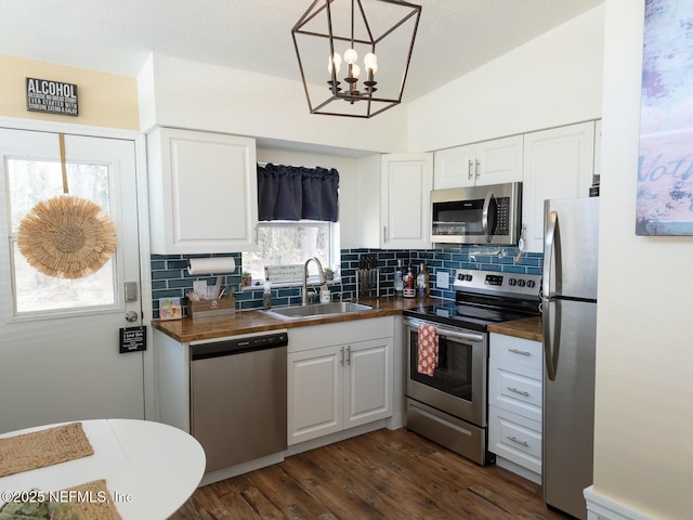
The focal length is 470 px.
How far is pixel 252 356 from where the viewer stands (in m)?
2.71

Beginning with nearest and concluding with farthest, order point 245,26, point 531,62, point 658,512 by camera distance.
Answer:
point 658,512, point 245,26, point 531,62

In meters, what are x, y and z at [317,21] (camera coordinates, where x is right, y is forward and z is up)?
(-0.15, 2.42, 1.24)

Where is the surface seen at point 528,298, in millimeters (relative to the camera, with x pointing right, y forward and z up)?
(1255, 3205, -264)

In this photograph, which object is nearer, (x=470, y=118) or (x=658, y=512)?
(x=658, y=512)

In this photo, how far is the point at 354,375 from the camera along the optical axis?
126 inches

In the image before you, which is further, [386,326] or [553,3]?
[386,326]

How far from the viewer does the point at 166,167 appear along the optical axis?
2729mm

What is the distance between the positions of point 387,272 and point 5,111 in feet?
9.35

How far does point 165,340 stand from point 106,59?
5.45 ft

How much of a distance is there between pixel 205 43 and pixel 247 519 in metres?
2.53

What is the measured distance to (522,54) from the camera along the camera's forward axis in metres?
2.93

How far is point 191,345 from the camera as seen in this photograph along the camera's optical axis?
2535mm

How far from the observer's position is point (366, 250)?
3.99 metres

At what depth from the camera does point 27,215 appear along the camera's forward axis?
2.58 meters

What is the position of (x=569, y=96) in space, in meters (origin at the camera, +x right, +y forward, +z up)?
(1.29, 2.70, 0.94)

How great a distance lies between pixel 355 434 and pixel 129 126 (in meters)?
2.53

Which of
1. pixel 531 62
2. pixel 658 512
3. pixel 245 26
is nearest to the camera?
pixel 658 512

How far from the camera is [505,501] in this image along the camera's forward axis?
8.26 ft

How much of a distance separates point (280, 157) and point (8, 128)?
1.67m

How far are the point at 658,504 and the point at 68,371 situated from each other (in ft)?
9.62

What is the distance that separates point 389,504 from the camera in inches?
98.0

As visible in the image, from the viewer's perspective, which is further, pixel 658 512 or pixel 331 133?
pixel 331 133
